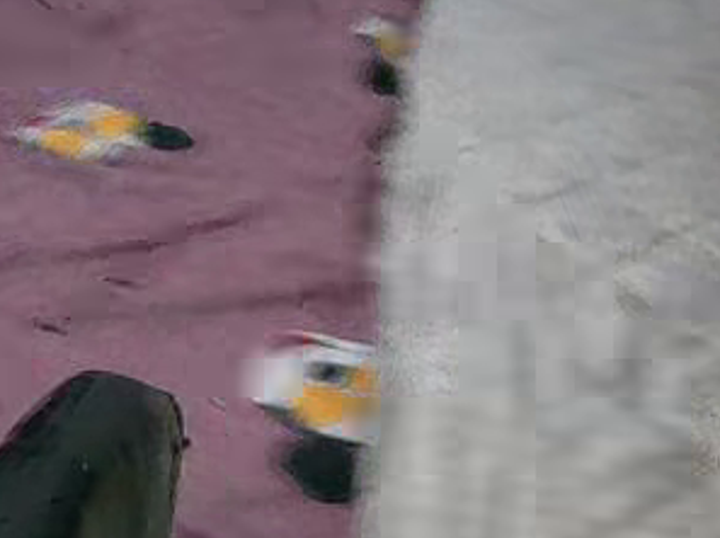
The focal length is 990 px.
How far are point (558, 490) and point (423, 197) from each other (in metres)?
0.313

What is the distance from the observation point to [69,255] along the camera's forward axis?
656 mm

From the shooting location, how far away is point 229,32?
0.949 meters

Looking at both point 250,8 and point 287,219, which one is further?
point 250,8

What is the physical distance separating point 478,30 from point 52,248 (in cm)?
59.5

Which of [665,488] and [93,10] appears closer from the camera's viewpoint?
[665,488]

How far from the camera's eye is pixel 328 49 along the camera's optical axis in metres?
0.928

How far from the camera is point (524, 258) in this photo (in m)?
0.747

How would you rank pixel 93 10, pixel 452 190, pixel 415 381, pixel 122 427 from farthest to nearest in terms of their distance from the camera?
pixel 93 10
pixel 452 190
pixel 415 381
pixel 122 427

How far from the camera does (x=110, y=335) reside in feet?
1.959

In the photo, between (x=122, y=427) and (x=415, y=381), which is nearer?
(x=122, y=427)

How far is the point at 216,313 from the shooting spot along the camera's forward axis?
0.623 metres

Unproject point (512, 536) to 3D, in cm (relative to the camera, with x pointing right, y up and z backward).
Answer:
(8.4, -14.7, -52.8)

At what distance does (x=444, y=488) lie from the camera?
1.817ft

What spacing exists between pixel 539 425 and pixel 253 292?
0.658ft

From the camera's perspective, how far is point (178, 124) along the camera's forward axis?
814 mm

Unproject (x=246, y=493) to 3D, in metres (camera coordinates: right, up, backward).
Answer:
(-0.058, -0.116, -0.501)

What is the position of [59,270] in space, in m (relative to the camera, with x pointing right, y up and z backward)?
(-0.194, -0.002, -0.644)

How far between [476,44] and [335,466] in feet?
2.104

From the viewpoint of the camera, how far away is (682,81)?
3.412 ft

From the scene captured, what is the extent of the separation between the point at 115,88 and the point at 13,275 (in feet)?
0.877

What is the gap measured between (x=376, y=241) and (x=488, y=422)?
19.7 centimetres

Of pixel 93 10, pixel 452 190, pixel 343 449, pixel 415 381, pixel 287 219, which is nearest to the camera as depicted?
pixel 343 449
